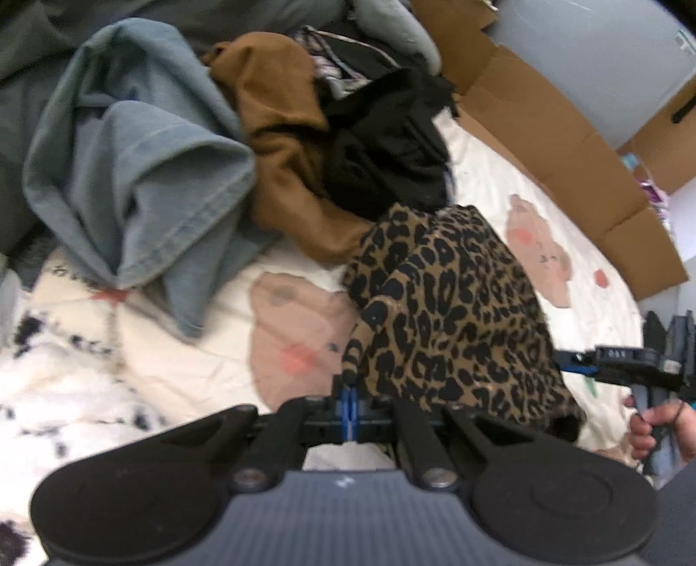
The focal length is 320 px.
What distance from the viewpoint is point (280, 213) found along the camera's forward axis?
0.280m

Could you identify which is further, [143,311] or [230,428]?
[143,311]

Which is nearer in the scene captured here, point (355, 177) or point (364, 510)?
point (364, 510)

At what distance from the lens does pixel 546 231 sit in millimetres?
527

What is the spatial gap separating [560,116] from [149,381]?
0.848 meters

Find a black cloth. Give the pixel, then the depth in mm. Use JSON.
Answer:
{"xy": [391, 143], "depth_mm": 294}

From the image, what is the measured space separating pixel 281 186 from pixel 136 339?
0.637ft

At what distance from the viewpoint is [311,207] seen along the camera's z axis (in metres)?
0.306

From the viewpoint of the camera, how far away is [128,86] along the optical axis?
18.9cm

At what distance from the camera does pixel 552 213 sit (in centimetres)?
56.6

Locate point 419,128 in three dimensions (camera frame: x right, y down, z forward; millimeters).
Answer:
(94, -219, 353)

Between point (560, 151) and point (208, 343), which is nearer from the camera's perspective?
point (208, 343)

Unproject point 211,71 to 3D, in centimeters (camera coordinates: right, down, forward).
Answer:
(-11.8, -20.3, 20.9)

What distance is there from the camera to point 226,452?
0.225 feet

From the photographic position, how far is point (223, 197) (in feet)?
0.744

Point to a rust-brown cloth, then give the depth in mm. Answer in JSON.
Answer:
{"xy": [278, 143], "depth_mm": 246}

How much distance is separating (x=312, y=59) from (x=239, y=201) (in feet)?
0.620

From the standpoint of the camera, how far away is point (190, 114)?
20.9 centimetres

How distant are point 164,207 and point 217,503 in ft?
0.690
